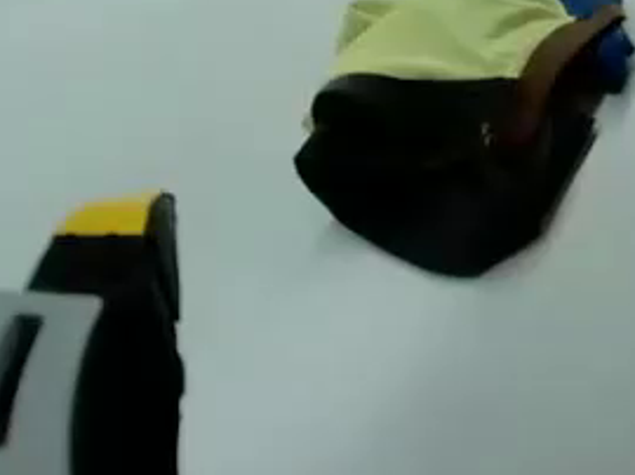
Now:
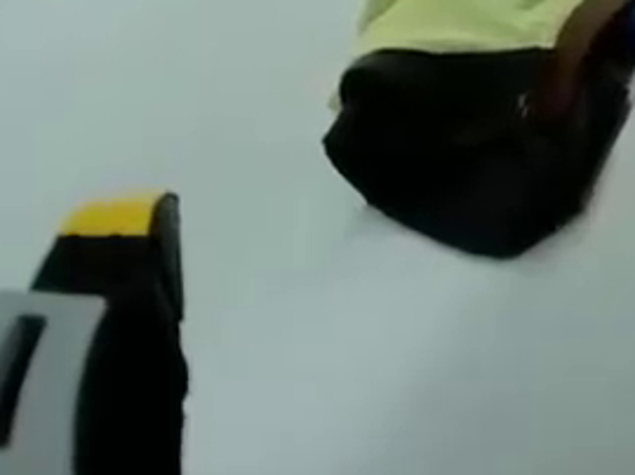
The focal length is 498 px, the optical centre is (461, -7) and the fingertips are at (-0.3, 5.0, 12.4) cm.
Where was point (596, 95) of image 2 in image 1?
[560, 124]
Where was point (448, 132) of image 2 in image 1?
[415, 157]
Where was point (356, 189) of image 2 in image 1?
[325, 207]
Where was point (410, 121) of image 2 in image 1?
[376, 144]
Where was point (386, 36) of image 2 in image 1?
[359, 60]
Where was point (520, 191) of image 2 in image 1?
[481, 216]
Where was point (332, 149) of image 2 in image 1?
[303, 167]
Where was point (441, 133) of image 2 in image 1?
[407, 157]
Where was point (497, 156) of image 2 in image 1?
[458, 182]
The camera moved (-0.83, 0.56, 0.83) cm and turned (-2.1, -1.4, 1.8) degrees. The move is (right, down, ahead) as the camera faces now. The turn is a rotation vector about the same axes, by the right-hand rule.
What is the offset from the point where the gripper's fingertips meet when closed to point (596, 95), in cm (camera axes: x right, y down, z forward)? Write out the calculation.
Same point in image 1: (560, 124)
Lens distortion: small
Without the rotation = (560, 124) rotated by (2.1, 1.4, -1.8) degrees = (576, 102)
Disparity in x = 576 − 596 = -20 px
Pixels from centre = 576 − 461 = 115 px
Depth = (focal length × move right − pixels from centre × move ahead) ÷ disparity = (498 × (-0.83) − 115 × 0.83) ÷ (-20) = (-413.34 − 95.45) ÷ (-20) = -508.79 ÷ (-20) = 25.4 cm
Right of the camera ≈ 7.2 cm
Down from the camera ≈ 5.4 cm
Offset = (right, down, depth) − fingertips = (7.2, 5.4, 25.4) − (-0.3, 5.0, 12.4) = (7.5, 0.4, 13.0) cm
Between the fingers? no
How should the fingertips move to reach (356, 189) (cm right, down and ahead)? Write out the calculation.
Same point in image 1: (325, 207)
Lens distortion: too large to triangulate
Depth by eye ≈ 22.3 cm
Right of the camera ≈ -5.1 cm
Down from the camera ≈ 9.5 cm
Offset = (right, down, depth) − fingertips = (-5.1, 9.5, 22.3) − (-0.3, 5.0, 12.4) = (-4.8, 4.5, 9.9) cm
Between the fingers? no
